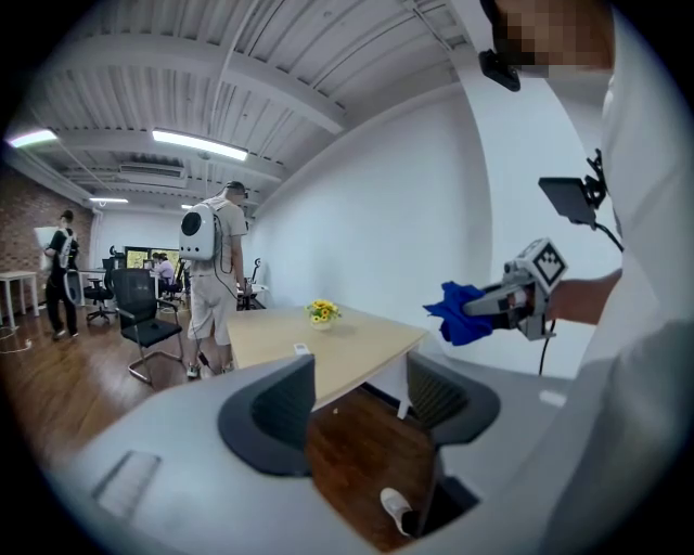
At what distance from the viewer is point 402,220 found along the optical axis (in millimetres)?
1106

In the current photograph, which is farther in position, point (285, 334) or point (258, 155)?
point (258, 155)

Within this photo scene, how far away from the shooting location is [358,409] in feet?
3.36

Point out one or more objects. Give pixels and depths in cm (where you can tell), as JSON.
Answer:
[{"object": "white backpack", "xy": [198, 236]}, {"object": "remote", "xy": [301, 350]}, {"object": "cloth", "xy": [459, 310], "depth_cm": 23.4}]

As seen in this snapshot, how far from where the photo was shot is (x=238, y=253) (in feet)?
4.03

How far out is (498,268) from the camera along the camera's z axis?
0.69m

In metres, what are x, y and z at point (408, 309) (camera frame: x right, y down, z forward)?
(0.401, 0.229, 1.066)

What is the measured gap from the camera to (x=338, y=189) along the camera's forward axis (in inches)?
63.30

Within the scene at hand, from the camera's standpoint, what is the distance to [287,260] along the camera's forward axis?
7.909 feet

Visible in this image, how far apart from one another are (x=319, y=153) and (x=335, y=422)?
8.679 feet

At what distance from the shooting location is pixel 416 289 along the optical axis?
3.375 ft

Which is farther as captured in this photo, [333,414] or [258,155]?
[258,155]

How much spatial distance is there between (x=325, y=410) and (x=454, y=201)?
5.455 ft

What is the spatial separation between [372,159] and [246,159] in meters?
2.08

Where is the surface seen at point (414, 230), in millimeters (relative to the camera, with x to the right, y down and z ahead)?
(443, -310, 1045)

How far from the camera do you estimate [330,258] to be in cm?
168.1

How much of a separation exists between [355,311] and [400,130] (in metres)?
1.58
